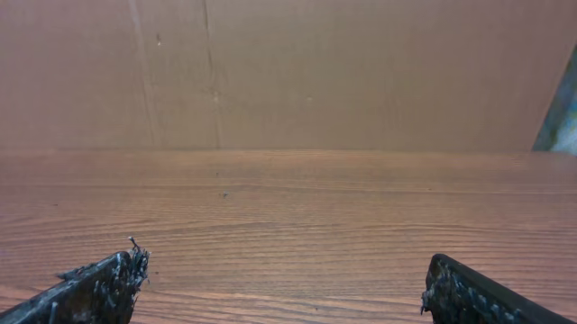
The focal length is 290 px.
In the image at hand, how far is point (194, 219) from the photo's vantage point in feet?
1.371

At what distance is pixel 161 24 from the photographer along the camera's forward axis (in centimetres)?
55.0

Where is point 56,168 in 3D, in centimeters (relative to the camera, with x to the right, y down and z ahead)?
(-45.5, 1.6, 57.4)

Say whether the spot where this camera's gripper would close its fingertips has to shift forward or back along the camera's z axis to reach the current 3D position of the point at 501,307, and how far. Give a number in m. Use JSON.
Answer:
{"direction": "back", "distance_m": 0.032}

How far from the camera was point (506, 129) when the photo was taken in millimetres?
591

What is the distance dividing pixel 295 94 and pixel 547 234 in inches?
17.65

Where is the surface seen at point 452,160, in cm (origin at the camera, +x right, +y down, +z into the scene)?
(32.7, 0.0, 57.1)

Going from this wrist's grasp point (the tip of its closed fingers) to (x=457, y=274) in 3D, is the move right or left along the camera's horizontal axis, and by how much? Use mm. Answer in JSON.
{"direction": "right", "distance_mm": 47}

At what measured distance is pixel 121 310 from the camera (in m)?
0.083

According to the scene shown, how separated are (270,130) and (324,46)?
199 mm

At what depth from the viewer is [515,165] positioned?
55.1cm

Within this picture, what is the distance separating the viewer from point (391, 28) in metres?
0.528

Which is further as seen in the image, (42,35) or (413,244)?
(42,35)

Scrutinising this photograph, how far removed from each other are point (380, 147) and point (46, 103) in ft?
2.390

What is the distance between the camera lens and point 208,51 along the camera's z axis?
0.566 metres

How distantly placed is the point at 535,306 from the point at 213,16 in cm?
59.4

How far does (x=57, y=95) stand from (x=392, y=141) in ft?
2.367

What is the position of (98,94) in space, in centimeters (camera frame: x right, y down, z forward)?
(-39.5, -14.1, 61.3)

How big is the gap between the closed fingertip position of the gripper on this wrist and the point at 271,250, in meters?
0.275

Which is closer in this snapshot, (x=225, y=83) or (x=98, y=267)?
(x=98, y=267)

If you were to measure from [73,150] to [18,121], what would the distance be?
137mm

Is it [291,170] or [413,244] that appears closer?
[413,244]

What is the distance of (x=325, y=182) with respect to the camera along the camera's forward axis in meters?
0.507

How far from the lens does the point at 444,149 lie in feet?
2.025

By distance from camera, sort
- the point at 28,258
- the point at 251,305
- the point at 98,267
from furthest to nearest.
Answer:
the point at 28,258, the point at 251,305, the point at 98,267

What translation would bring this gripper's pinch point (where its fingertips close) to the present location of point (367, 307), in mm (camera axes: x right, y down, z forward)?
(80, 109, 190)

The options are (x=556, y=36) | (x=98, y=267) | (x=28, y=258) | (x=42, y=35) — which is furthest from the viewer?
(x=42, y=35)
